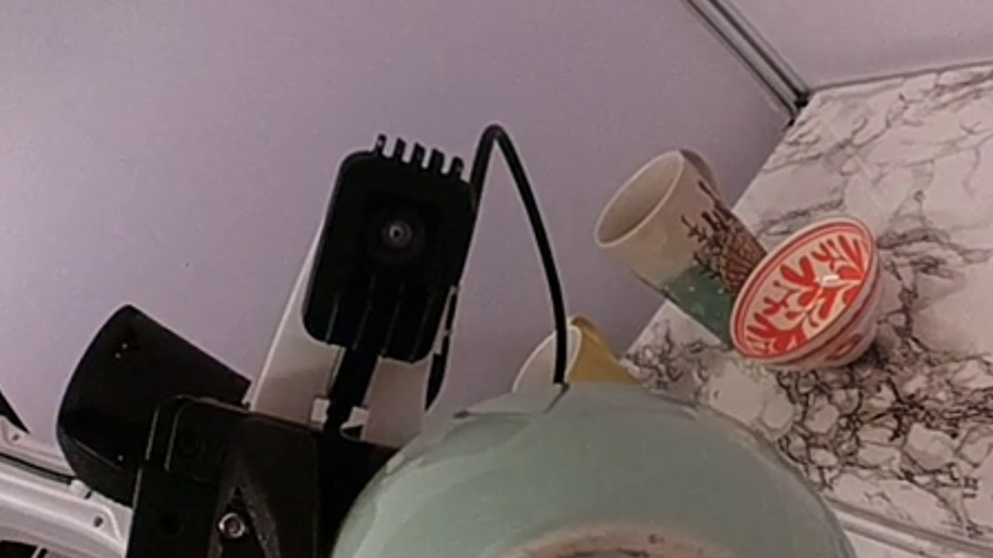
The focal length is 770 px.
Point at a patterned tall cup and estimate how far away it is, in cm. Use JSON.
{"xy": [667, 225], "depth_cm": 52.9}
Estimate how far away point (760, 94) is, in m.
0.854
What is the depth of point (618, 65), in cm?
78.4
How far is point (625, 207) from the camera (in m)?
0.599
